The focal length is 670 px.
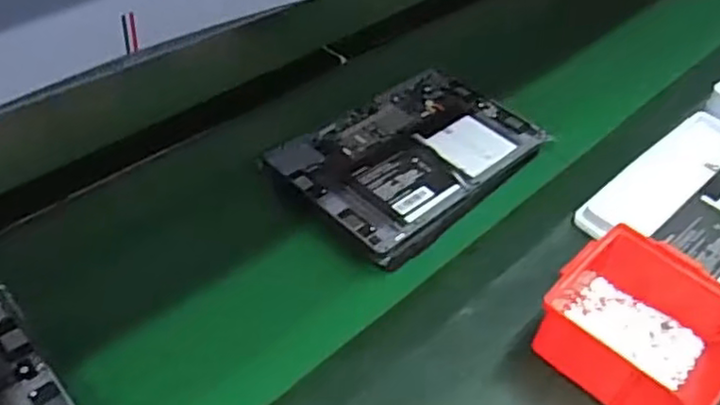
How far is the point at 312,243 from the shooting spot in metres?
0.608

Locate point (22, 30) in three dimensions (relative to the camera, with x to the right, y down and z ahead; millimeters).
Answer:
(-272, -138, 555)

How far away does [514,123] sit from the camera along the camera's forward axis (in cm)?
73.3

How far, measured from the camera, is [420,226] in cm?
60.5

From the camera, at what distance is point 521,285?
1.883 ft

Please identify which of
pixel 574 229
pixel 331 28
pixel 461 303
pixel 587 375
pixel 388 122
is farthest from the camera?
pixel 331 28

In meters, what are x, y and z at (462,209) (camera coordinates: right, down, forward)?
(0.099, 0.006, 0.639)

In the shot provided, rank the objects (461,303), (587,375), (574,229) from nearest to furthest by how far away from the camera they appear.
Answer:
(587,375) < (461,303) < (574,229)

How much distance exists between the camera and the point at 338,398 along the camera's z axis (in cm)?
50.6

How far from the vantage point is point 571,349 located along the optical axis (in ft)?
1.646

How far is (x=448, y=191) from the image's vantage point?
64.1 centimetres

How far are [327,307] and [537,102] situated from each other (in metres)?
0.440

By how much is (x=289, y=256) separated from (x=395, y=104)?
23.7cm

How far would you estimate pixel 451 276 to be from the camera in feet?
1.935

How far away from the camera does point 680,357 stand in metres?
0.525

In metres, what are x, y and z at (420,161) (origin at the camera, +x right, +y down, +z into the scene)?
(0.061, -0.041, 0.675)

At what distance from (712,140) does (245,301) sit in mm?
540

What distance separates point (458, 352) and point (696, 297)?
0.197 m

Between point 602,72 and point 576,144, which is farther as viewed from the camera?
point 602,72

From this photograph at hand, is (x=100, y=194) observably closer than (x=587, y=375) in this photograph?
No

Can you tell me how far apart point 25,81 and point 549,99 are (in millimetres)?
600

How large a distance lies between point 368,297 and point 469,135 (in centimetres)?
23.3

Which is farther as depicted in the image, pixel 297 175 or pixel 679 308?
pixel 297 175
